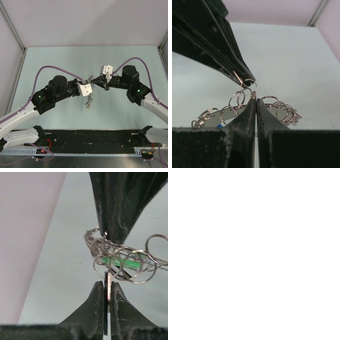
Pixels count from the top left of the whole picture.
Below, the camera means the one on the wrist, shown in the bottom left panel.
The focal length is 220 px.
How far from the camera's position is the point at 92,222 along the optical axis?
0.586 metres

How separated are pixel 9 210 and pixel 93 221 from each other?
0.819 feet

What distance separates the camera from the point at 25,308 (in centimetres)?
70.6

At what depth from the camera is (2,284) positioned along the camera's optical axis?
2.210ft

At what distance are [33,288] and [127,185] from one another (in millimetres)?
632

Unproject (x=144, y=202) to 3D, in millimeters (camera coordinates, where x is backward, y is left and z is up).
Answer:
(-129, -37, 33)

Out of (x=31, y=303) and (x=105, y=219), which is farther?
(x=31, y=303)

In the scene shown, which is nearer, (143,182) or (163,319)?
(143,182)

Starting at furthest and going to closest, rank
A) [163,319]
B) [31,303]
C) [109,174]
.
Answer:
[31,303] → [163,319] → [109,174]

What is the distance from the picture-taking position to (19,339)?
3.4 centimetres

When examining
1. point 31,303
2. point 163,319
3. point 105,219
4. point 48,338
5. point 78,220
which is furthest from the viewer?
point 31,303

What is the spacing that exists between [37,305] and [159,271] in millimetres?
398

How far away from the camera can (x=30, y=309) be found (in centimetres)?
68.5

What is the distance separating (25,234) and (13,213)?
0.070m

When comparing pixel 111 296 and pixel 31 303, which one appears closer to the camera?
pixel 111 296

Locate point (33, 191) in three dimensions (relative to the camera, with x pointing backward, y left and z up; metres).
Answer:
(-0.683, 0.152, 0.196)

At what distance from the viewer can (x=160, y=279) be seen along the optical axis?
1.340 ft

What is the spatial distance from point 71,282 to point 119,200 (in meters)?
0.489

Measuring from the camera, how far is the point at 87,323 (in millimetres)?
79

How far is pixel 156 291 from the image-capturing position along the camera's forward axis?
40.7 cm

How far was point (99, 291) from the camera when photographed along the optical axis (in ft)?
0.405

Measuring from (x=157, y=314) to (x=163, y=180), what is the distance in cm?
32.8

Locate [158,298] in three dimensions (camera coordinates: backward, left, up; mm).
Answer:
(-402, -144, -82)
